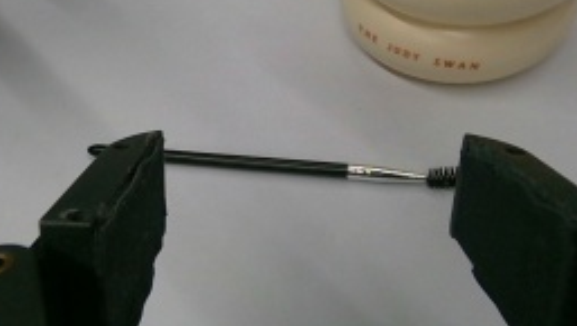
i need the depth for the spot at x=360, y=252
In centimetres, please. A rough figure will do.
18
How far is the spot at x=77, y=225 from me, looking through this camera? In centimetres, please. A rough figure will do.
7
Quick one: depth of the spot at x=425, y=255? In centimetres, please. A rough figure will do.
18
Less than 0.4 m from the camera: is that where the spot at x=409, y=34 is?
yes
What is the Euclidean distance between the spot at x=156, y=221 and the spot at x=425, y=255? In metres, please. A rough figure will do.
0.11
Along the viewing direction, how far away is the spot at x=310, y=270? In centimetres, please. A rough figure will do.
18
